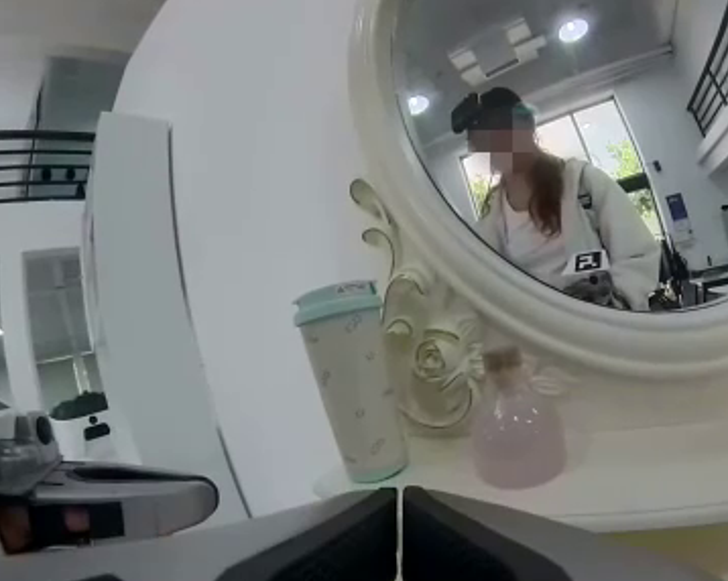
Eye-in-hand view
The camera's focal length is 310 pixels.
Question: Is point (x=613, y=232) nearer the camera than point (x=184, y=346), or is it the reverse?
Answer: point (x=613, y=232)

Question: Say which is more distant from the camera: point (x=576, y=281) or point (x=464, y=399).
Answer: point (x=464, y=399)

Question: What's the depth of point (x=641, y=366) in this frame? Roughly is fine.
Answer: 18 centimetres

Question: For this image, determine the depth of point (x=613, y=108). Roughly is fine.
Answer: 21 centimetres

